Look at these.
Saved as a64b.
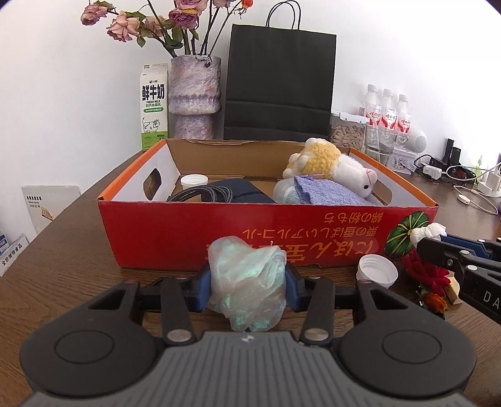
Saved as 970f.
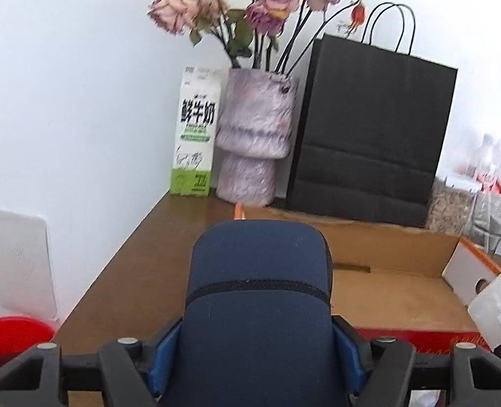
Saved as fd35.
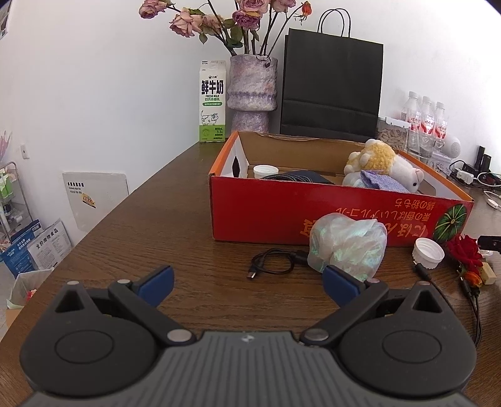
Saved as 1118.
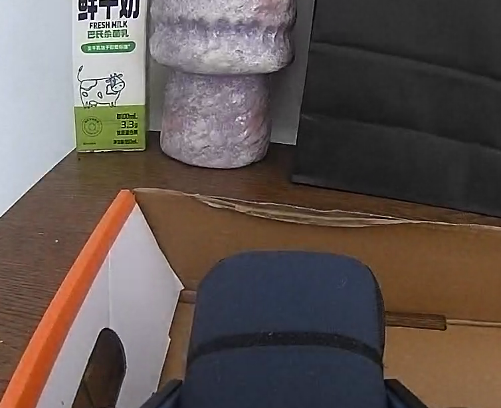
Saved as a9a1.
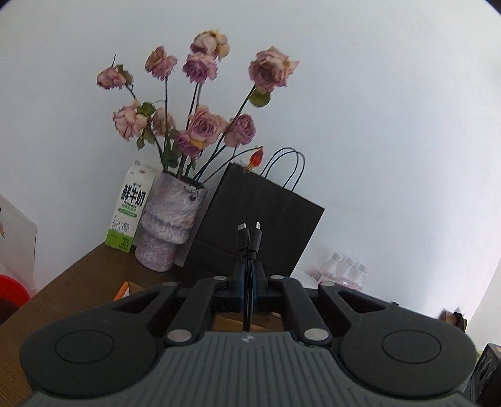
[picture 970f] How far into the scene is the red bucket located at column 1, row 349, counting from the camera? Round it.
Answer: 84 centimeters
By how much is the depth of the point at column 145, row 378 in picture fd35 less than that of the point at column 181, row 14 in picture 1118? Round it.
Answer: 35 centimeters
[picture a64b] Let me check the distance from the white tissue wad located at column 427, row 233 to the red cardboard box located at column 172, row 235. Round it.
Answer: 21 centimeters
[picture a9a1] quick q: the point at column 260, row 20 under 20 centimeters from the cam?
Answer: nope
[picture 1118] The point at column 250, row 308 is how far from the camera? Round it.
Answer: 13 centimeters
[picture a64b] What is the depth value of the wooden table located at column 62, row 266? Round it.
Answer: 18 centimeters
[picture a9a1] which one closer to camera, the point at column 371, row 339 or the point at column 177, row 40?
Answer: the point at column 371, row 339
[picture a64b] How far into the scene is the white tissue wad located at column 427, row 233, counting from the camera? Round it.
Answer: 15 centimeters
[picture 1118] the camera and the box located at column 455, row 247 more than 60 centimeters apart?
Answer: nope
